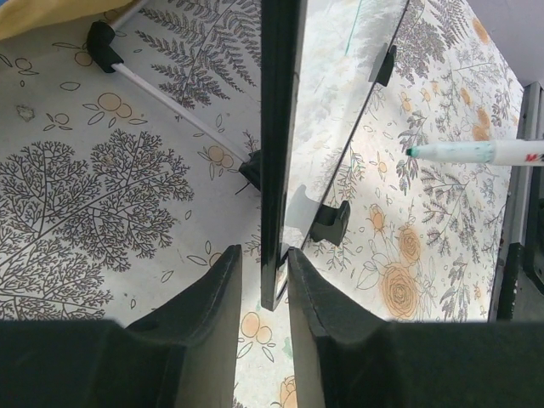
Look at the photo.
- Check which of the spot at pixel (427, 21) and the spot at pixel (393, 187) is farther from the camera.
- the spot at pixel (427, 21)
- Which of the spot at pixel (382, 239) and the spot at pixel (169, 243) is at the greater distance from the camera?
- the spot at pixel (382, 239)
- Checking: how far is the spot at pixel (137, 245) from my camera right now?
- 0.168 m
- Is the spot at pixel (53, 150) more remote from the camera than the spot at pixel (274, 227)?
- yes
